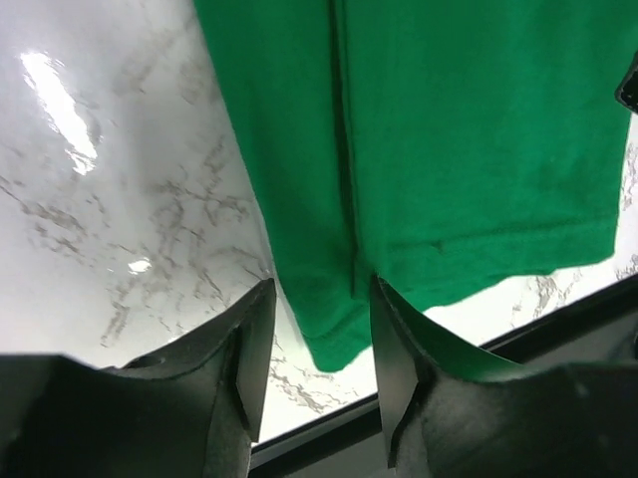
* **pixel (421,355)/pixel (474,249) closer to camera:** pixel (421,355)
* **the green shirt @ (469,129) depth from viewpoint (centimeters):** 14.8
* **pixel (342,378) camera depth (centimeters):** 19.6
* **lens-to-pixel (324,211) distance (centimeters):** 14.2
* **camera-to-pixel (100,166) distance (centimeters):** 11.5
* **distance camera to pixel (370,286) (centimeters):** 15.3
